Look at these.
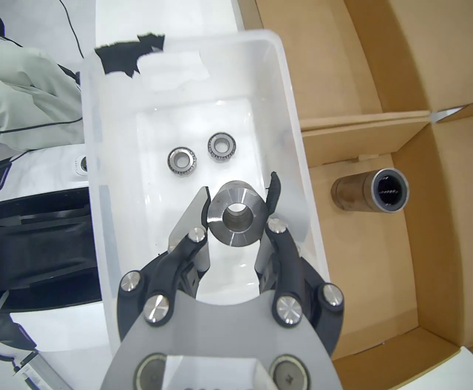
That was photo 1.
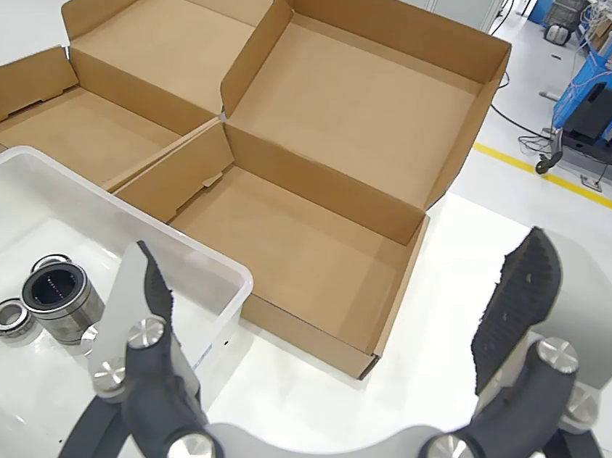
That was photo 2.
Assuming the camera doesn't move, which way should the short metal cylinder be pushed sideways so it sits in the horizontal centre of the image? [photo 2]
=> Right.
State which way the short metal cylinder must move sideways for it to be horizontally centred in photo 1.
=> Left.
